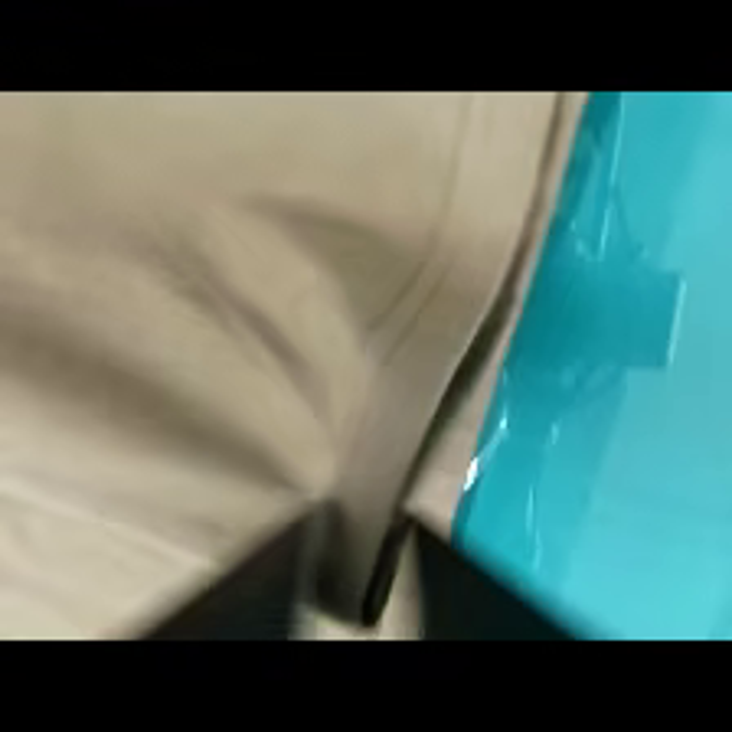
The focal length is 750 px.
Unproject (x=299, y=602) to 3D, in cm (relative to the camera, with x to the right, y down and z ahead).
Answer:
(-0.3, 3.2, 12.1)

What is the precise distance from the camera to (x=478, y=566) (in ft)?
0.425

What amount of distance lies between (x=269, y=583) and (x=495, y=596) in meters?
0.036

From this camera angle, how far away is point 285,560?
132 millimetres

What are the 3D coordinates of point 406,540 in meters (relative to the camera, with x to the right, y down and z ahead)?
(0.017, 0.025, 0.142)

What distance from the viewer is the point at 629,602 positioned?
212mm

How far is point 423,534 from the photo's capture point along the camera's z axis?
143 millimetres

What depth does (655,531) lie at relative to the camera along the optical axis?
20.2cm

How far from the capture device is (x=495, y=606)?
4.44 inches

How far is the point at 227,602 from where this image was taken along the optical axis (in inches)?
4.54

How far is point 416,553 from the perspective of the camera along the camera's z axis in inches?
5.25

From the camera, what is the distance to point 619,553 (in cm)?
20.6

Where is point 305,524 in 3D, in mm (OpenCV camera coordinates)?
(-2, 24, 151)
